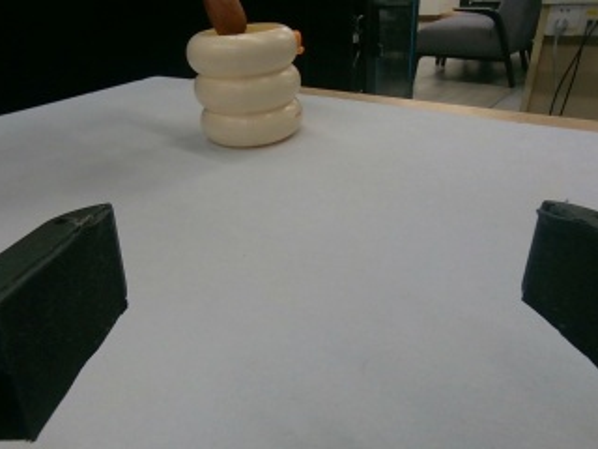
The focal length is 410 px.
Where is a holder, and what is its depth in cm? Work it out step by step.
Pixel: (249, 88)
Edge pixels: (242, 34), (257, 147)
Size in pixels = sqrt((257 - 242)^2 + (147 - 34)^2) = 114 px
True size: about 9.7 cm
Depth = focal length * true size / size in pixels = 410 * 9.7 / 114 = 34.9 cm
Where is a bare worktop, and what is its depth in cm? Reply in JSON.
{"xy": [367, 232], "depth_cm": 25.0}
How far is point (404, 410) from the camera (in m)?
0.149
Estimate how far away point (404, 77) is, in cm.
203.6
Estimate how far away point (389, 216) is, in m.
0.265
